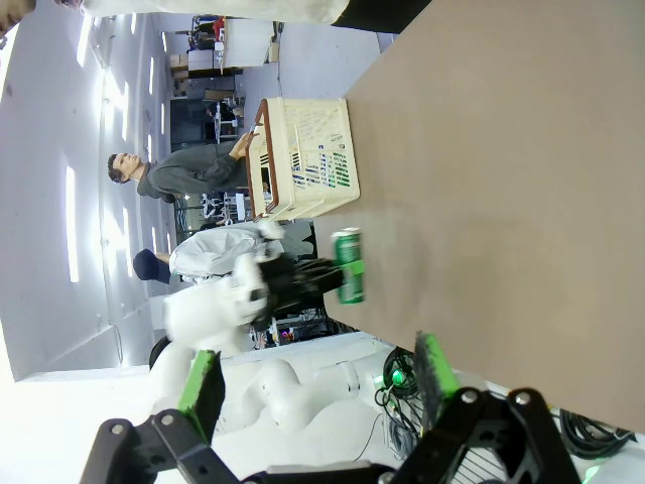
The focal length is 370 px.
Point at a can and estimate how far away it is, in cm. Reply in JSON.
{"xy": [348, 252], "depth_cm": 64.6}
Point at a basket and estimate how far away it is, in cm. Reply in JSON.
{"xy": [300, 165], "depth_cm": 78.9}
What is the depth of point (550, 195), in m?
0.346
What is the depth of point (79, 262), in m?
2.905
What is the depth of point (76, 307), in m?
2.706
